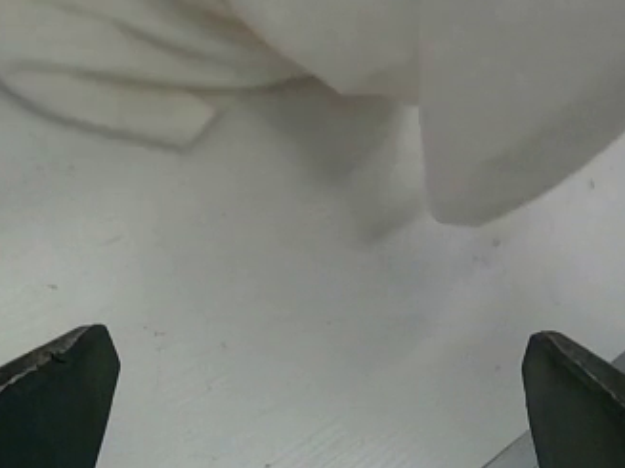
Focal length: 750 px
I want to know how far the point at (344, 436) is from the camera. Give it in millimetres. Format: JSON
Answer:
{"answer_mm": 402}
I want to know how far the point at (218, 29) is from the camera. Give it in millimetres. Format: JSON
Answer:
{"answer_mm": 434}
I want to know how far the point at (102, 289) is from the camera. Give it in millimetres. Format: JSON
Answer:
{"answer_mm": 382}
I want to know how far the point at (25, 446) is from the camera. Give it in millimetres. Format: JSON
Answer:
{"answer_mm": 112}
